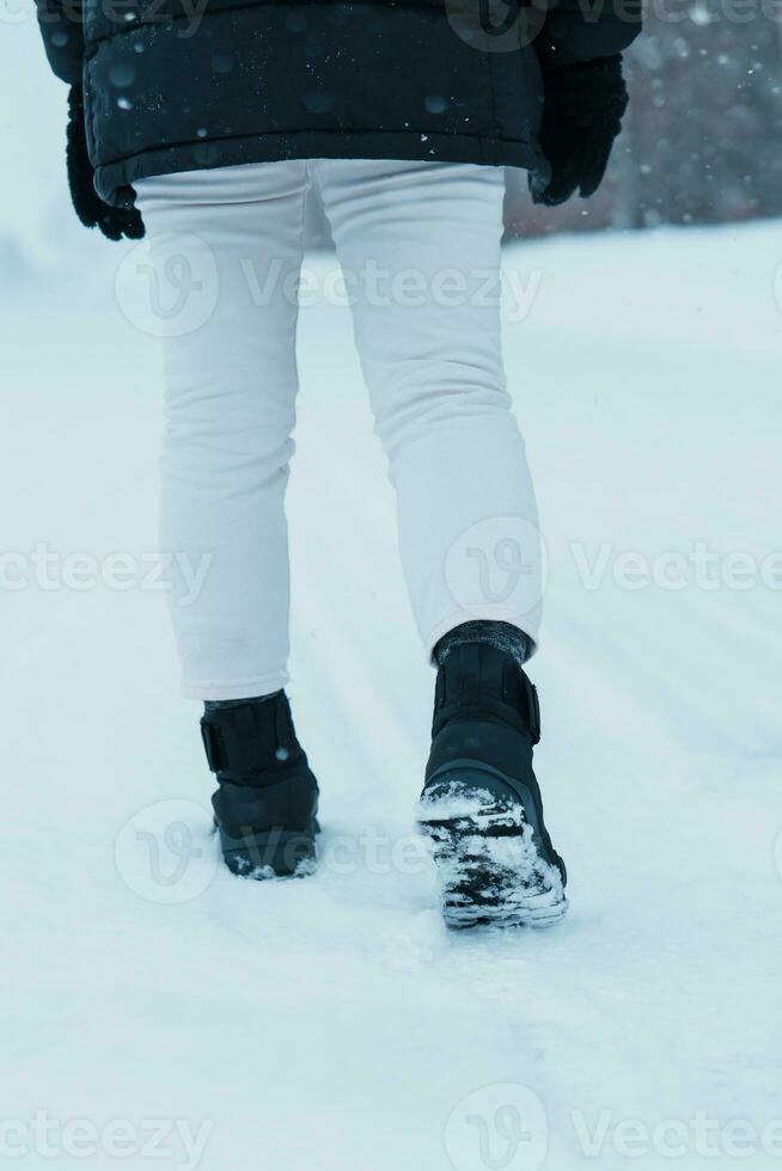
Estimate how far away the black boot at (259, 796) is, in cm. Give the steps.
Opposite edges: (251, 698), (278, 879)
Real size ≈ 22.5 cm
Size in pixels = √((278 - 251)² + (879 - 698)²) = 183 px
Focal length ≈ 4790 px
Depth = focal length · real size / size in pixels = 4790 · 22.5 / 183 = 588.9 cm
